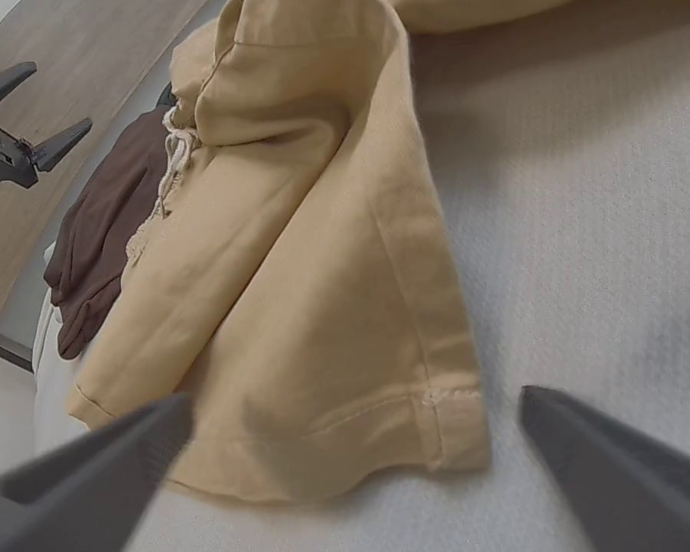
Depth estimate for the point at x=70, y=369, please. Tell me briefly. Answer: In camera coordinates, the point at x=70, y=369 has a depth of 393 mm.
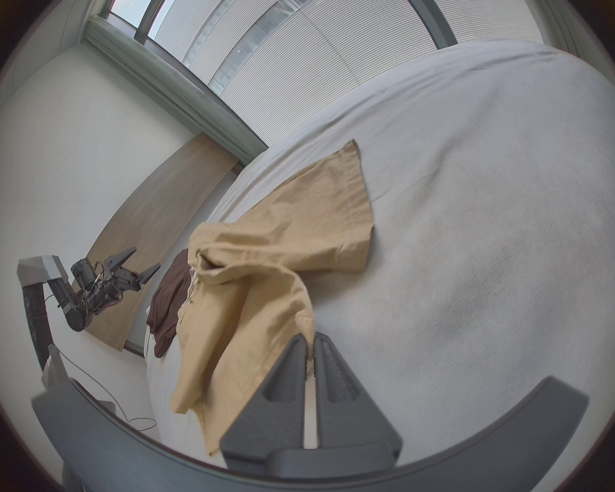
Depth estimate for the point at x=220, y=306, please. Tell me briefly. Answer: In camera coordinates, the point at x=220, y=306 has a depth of 188 mm.
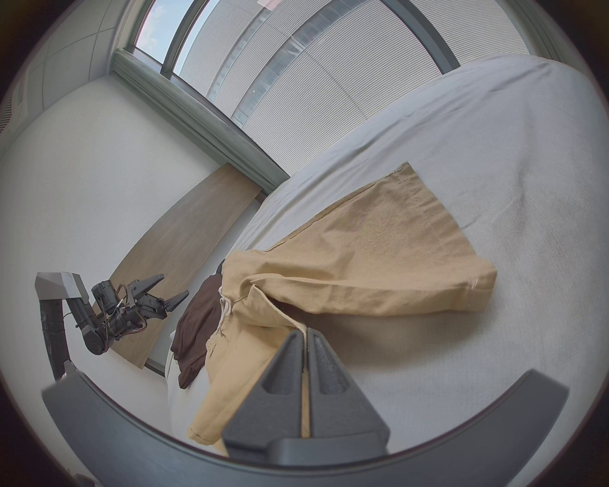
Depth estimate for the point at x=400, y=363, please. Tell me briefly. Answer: In camera coordinates, the point at x=400, y=363 has a depth of 88 mm.
